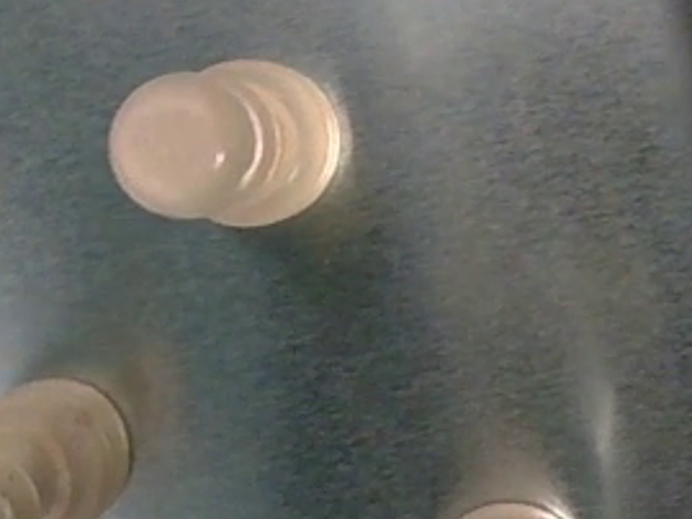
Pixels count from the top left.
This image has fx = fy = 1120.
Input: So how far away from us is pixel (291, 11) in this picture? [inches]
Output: Maybe 4.4 in.
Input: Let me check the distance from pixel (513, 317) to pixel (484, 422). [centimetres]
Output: Around 1.1 cm.
